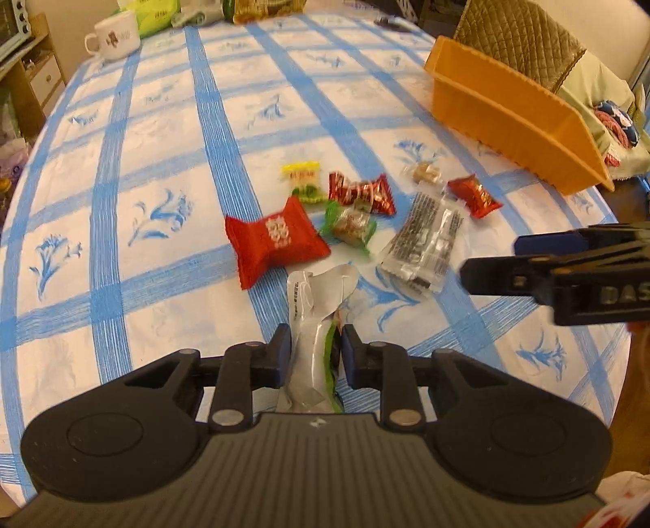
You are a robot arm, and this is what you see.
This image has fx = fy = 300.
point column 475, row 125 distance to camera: 28.8cm.
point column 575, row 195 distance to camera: 29.5cm.
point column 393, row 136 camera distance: 28.8cm.
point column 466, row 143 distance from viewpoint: 30.1cm.
